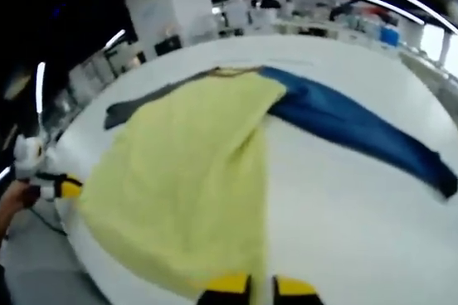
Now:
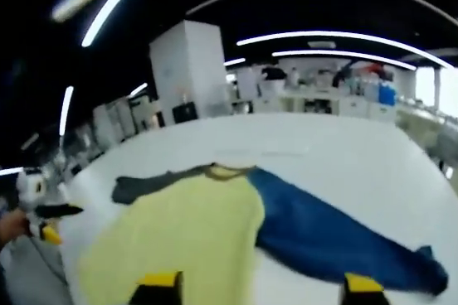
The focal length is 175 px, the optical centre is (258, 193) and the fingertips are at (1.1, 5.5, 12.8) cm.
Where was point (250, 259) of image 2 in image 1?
[266, 125]
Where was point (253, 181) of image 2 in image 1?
[263, 75]
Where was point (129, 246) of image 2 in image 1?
[133, 153]
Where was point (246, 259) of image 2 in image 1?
[262, 126]
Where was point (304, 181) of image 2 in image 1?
[315, 77]
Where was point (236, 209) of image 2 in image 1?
[249, 93]
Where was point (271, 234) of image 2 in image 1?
[289, 106]
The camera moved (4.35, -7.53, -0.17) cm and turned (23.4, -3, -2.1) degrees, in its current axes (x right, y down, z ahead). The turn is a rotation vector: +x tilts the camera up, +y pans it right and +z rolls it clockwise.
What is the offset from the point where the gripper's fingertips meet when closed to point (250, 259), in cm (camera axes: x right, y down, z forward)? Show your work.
In image 1: (266, 125)
Lens distortion: too large to triangulate
Depth ≈ 21.0 cm
Right of the camera ≈ -1.0 cm
Down from the camera ≈ 8.4 cm
From the fingertips = (right, down, depth) − fingertips = (-1.0, 8.4, 21.0) − (1.1, 5.5, 12.8) = (-2.1, 2.9, 8.2) cm
Between the fingers? no
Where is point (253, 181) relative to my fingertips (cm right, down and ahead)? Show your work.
In image 1: (263, 75)
Lens distortion: too large to triangulate
Depth ≈ 35.4 cm
Right of the camera = (x − centre x) × depth ÷ focal length = (253 − 258) × 35.4 ÷ 175 = -1.0 cm
Down from the camera = (y − centre y) × depth ÷ focal length = (181 − 193) × 35.4 ÷ 175 = -2.4 cm
From the fingertips = (right, down, depth) − fingertips = (-1.0, -2.4, 35.4) − (1.1, 5.5, 12.8) = (-2.1, -7.9, 22.6) cm
Between the fingers? no
